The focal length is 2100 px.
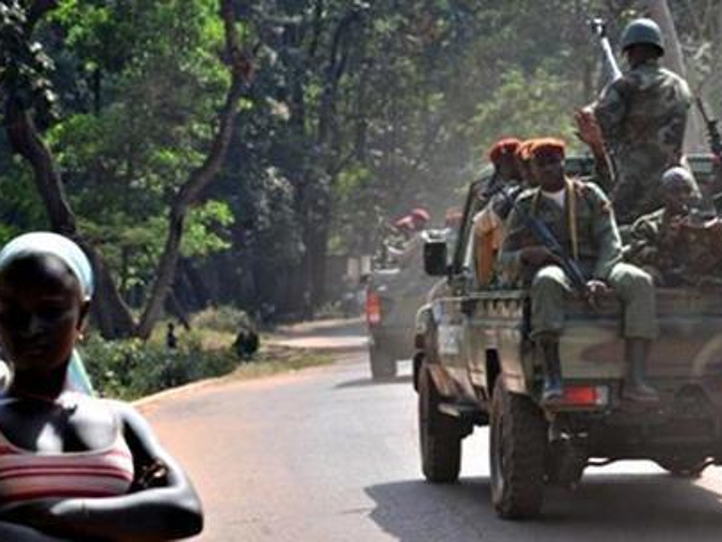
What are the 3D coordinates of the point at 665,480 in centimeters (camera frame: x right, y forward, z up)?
(198, 1360, -136)

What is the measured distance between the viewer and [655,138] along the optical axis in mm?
12125

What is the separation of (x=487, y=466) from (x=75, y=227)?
1698 cm

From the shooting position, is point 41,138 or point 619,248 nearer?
point 619,248

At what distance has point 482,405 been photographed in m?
12.3

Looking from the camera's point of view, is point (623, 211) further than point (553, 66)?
No

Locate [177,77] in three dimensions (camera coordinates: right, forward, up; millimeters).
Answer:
(-3008, 34406, 3169)

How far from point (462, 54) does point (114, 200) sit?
2138 cm

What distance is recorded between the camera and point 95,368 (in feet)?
89.7

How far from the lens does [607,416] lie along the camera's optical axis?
34.9 feet

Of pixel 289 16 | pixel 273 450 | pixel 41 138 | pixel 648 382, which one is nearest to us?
pixel 648 382

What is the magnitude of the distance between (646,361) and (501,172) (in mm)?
2398

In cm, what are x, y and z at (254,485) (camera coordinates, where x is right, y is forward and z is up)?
(-70, 1380, -141)

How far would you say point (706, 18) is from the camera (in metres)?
33.5

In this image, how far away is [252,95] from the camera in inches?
1823

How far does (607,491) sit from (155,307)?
20.6m

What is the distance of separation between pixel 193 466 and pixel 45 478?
11930 mm

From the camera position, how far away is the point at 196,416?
21314 mm

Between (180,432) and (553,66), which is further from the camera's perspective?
(553,66)

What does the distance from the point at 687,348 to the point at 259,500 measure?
3.41 meters

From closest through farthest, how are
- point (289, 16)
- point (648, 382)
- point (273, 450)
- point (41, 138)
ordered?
point (648, 382), point (273, 450), point (41, 138), point (289, 16)

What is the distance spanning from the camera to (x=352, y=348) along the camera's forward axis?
3803 cm

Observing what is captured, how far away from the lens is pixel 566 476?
11060 millimetres
